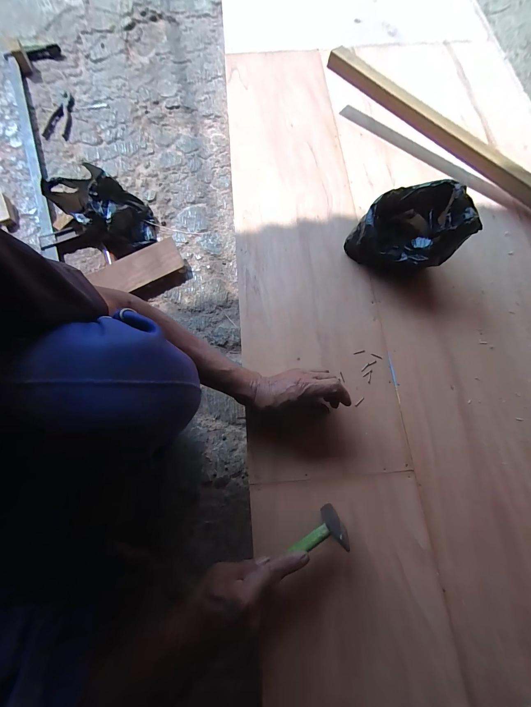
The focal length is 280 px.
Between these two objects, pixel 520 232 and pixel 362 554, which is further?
pixel 520 232

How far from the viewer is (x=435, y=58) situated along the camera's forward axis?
747mm

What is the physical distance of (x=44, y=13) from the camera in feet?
3.218

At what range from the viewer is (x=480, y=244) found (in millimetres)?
564

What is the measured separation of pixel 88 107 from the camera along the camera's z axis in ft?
2.819

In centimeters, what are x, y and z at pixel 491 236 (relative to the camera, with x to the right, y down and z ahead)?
(45.8, -23.7, 57.2)

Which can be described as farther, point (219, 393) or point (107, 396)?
point (219, 393)

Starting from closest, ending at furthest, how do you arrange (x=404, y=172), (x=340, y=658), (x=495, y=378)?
(x=340, y=658) → (x=495, y=378) → (x=404, y=172)

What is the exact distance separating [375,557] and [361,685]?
135 mm

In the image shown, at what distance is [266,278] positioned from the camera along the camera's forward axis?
0.550 m

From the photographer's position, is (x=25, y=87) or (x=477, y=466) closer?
(x=477, y=466)

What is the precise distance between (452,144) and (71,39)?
1.287m

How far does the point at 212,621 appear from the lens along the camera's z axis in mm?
315

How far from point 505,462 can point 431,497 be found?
0.131 metres

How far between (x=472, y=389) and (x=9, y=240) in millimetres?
627

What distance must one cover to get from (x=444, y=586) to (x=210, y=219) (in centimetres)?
84.2

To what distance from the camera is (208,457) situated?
0.546m

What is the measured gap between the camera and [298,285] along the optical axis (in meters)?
0.543

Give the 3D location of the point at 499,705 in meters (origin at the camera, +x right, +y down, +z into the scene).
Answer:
(0.288, 0.434, 0.347)

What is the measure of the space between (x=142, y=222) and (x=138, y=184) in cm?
16.1

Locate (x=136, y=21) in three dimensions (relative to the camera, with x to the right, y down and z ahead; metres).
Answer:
(-0.450, -1.159, 0.985)

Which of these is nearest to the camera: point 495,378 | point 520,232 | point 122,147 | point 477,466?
point 477,466

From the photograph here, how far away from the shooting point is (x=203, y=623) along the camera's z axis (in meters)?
0.312
